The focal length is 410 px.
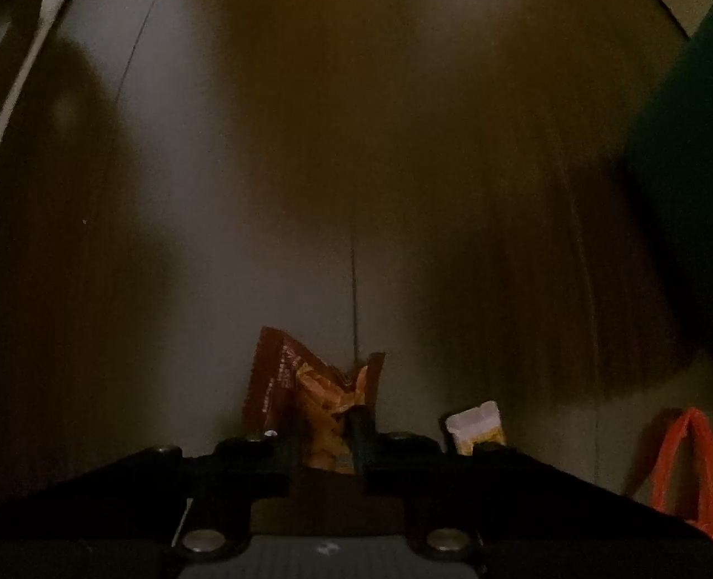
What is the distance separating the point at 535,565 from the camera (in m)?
0.049

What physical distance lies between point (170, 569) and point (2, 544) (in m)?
0.032

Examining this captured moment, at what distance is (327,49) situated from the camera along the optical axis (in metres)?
0.202

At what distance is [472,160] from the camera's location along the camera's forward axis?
19.2cm

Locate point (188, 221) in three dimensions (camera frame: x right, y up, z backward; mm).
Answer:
(-72, 31, -169)

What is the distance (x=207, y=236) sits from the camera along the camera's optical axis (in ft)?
0.552

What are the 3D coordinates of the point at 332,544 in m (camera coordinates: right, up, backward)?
(-0.003, -0.041, -0.058)

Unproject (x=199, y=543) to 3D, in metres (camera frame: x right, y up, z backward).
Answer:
(-0.025, -0.041, -0.054)

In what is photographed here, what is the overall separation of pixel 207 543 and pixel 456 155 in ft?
0.617

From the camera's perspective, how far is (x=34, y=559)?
0.131 ft

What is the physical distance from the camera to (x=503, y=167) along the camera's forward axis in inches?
7.62

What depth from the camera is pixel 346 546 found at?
0.189 feet

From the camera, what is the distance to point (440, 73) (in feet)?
0.676

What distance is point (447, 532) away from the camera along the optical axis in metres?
0.060

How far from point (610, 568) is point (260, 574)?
5.5 cm
